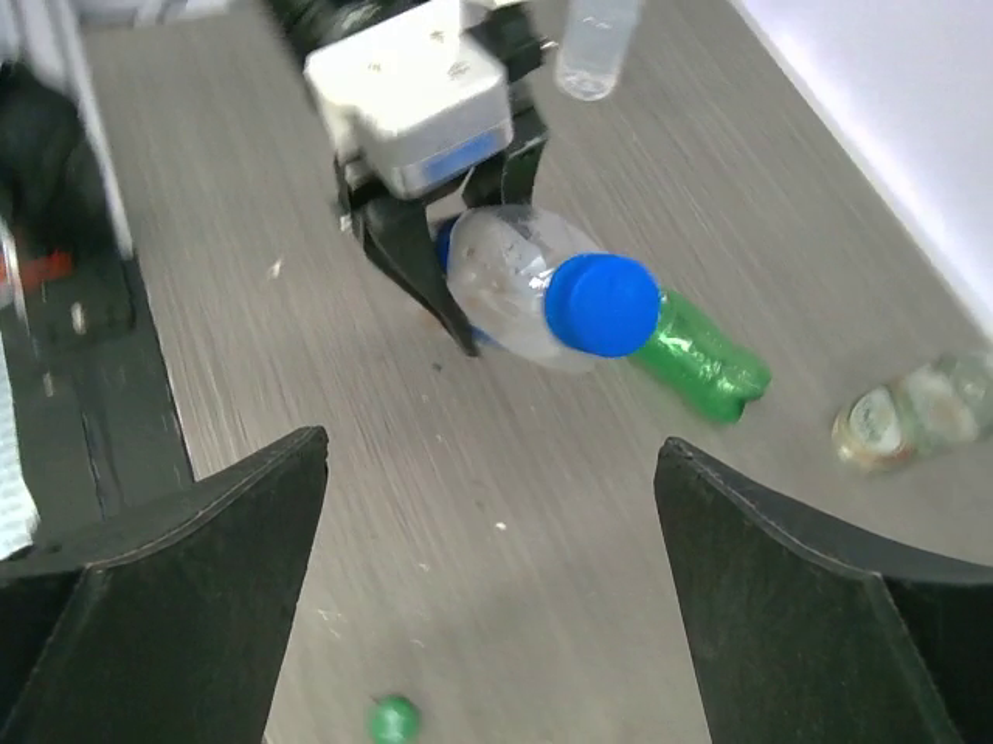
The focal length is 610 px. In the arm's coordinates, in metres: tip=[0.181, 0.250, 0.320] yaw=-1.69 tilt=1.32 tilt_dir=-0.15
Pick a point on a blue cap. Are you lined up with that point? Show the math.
Blue cap: at (605, 298)
Spot straight below the gripper: (438, 584)
Gap right in the image ≈ 0.037 m
Gap up in the image ≈ 0.052 m
Image right, in the arm's axes = (cos(yaw), sin(yaw)) = (cos(-1.69), sin(-1.69)) = (-0.119, -0.993)
Image up, in the arm's axes = (-sin(yaw), cos(yaw)) = (0.993, -0.119)
Move = gap right × image right + gap up × image up = 0.037 × (-0.119, -0.993) + 0.052 × (0.993, -0.119) = (0.047, -0.043) m
Target = tip + move = (0.181, 0.250) + (0.047, -0.043) = (0.228, 0.207) m
Length of the move = √(0.047² + (-0.043)²) = 0.064 m
Lined up (within 0.02 m)? 0.064 ≥ 0.02, so no
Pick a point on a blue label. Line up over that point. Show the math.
Blue label: at (470, 154)
Spot straight below the gripper: (438, 584)
Gap right in the image ≈ -0.007 m, ignoring height (the point only appears right of the landing spot because of the viewpoint)
Gap up in the image ≈ 0.090 m
Image right, in the arm's axes = (cos(yaw), sin(yaw)) = (cos(-1.69), sin(-1.69)) = (-0.119, -0.993)
Image up, in the arm's axes = (-sin(yaw), cos(yaw)) = (0.993, -0.119)
Move = gap right × image right + gap up × image up = -0.007 × (-0.119, -0.993) + 0.090 × (0.993, -0.119) = (0.090, -0.004) m
Target = tip + move = (0.181, 0.250) + (0.090, -0.004) = (0.271, 0.246) m
Length of the move = √(0.090² + (-0.004)²) = 0.090 m
Lined up to begin with (within 0.02 m)? 0.090 ≥ 0.02, so no
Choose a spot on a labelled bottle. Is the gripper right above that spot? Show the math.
Labelled bottle: at (936, 409)
Spot straight below the gripper: (438, 584)
Gap right in the image ≈ 0.332 m
Gap up in the image ≈ 0.109 m
Image right, in the arm's axes = (cos(yaw), sin(yaw)) = (cos(-1.69), sin(-1.69)) = (-0.119, -0.993)
Image up, in the arm's axes = (-sin(yaw), cos(yaw)) = (0.993, -0.119)
Move = gap right × image right + gap up × image up = 0.332 × (-0.119, -0.993) + 0.109 × (0.993, -0.119) = (0.069, -0.343) m
Target = tip + move = (0.181, 0.250) + (0.069, -0.343) = (0.250, -0.093) m
Length of the move = √(0.069² + (-0.343)²) = 0.350 m
Lined up (within 0.02 m)? 0.350 ≥ 0.02, so no
